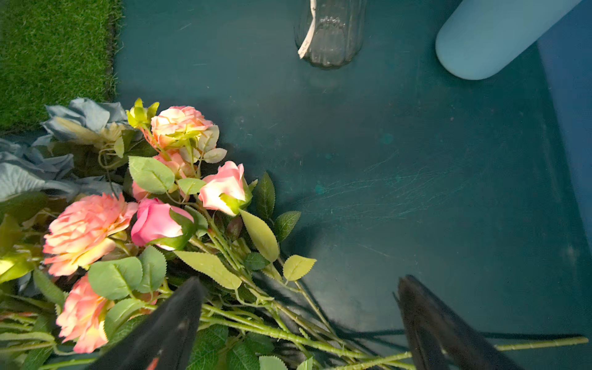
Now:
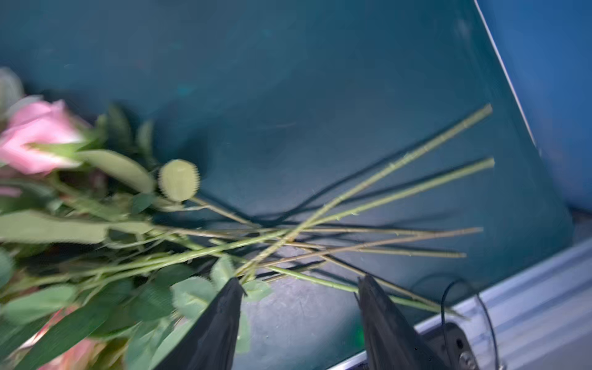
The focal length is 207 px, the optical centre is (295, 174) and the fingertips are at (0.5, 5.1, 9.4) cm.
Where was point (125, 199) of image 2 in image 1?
[243, 248]
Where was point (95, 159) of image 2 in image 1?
[247, 218]
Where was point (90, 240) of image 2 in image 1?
[226, 285]
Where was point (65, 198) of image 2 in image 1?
[210, 231]
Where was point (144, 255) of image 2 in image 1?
[240, 309]
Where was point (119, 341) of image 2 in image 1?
out of view
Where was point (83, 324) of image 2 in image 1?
[197, 358]
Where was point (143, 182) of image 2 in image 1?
[271, 252]
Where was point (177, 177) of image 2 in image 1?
[297, 263]
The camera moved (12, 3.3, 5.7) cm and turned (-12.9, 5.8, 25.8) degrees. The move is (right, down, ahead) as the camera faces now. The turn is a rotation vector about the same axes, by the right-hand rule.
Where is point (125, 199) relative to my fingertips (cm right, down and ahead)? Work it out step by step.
Same point in image 1: (243, 248)
Lens distortion: small
Corrected for the turn = (243, 248) rotated by (12.9, -5.8, -25.8) degrees = (251, 220)
Disparity in x = 251 - 125 = 126 px
Pixels from centre = 251 - 295 = -44 px
Depth = (focal length * move right - pixels from centre * move ahead) / disparity = (207 * 12 - (-44) * 5.7) / 126 = (2484 - (-250.8)) / 126 = 2734.8 / 126 = 21.7 cm
Right of the camera ≈ -17.8 cm
Down from the camera ≈ 2.4 cm
Offset = (right, down, depth) - fingertips = (-17.8, 2.4, 21.7) - (0.5, 5.1, 9.4) = (-18.3, -2.7, 12.3) cm
Between the fingers? no
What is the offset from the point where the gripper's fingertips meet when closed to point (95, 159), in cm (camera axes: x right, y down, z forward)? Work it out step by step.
Same point in image 1: (247, 218)
Lens distortion: small
Corrected for the turn = (247, 218) rotated by (12.9, -5.8, -25.8) degrees = (241, 194)
Disparity in x = 241 - 95 = 146 px
Pixels from centre = 241 - 295 = -54 px
Depth = (focal length * move right - pixels from centre * move ahead) / disparity = (207 * 12 - (-54) * 5.7) / 146 = (2484 - (-307.8)) / 146 = 2791.8 / 146 = 19.1 cm
Right of the camera ≈ -18.5 cm
Down from the camera ≈ -1.2 cm
Offset = (right, down, depth) - fingertips = (-18.5, -1.2, 19.1) - (0.5, 5.1, 9.4) = (-19.0, -6.3, 9.7) cm
Between the fingers? no
